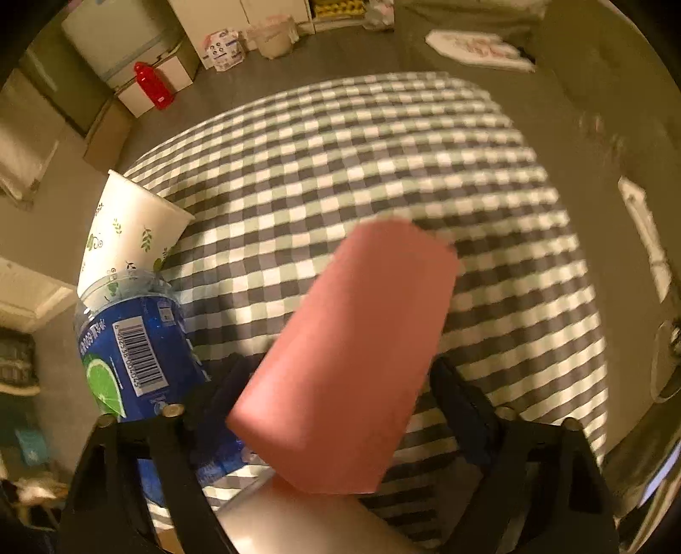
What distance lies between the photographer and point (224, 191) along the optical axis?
0.529 ft

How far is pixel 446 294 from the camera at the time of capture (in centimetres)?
9.8

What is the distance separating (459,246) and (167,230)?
166mm

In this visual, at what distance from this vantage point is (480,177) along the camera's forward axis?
0.144 m

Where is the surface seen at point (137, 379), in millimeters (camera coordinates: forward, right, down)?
(76, -81, 37)

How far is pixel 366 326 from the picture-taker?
0.086 m

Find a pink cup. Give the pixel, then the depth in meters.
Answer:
(349,362), 0.081 meters

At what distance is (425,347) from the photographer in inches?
3.51

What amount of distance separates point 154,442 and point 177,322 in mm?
72

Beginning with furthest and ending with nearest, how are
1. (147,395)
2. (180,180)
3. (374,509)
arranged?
(180,180), (374,509), (147,395)

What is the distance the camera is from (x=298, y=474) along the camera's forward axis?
0.215 feet

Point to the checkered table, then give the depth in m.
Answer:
(383, 149), 0.155 m

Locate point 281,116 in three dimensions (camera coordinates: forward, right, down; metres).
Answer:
(0.173, -0.047, -0.134)

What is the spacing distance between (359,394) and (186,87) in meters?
1.805

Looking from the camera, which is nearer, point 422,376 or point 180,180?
point 422,376

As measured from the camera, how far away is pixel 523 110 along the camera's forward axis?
388mm

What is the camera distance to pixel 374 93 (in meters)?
0.171

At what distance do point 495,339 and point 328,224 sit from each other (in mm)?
113

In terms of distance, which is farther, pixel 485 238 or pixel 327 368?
pixel 485 238

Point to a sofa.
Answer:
(596, 64)
